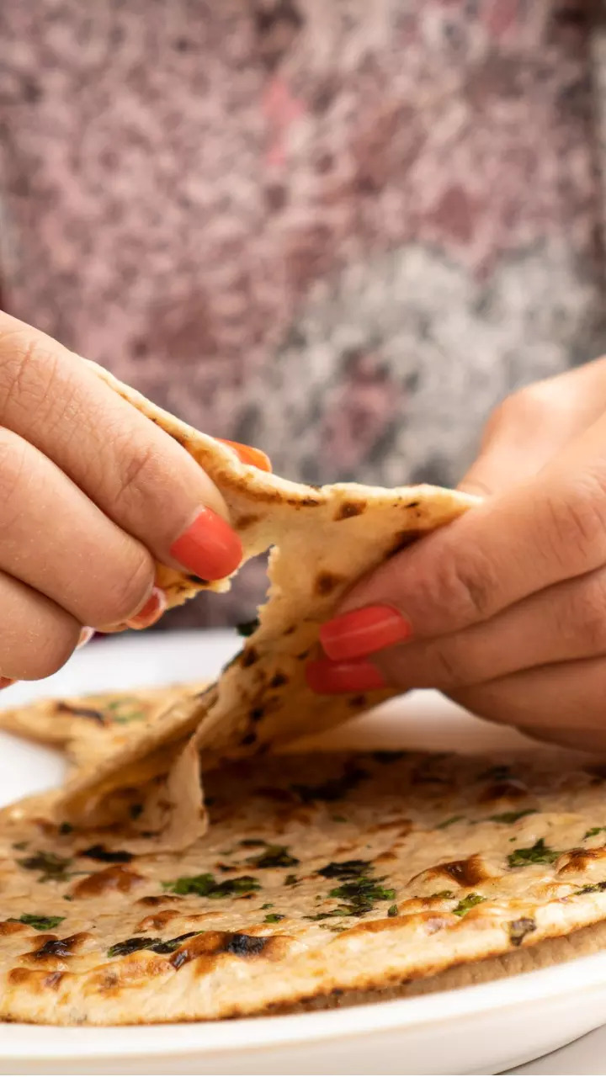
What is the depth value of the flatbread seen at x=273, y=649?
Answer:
0.268 metres
